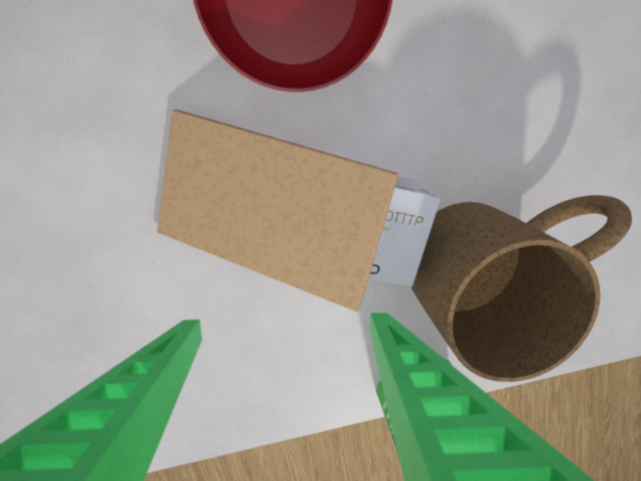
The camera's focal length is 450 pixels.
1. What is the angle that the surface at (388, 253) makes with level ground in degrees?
Approx. 0°.
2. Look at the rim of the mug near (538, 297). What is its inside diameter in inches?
Approx. 2.7 inches.
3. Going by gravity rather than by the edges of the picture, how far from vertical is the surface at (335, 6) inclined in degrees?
Approx. 90°.
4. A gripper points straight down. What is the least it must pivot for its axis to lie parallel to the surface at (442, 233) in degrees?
Approx. 1°.
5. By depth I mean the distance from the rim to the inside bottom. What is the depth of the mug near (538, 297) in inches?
Approx. 2.6 inches.
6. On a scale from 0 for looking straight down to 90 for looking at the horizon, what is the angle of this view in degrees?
Approx. 20°.
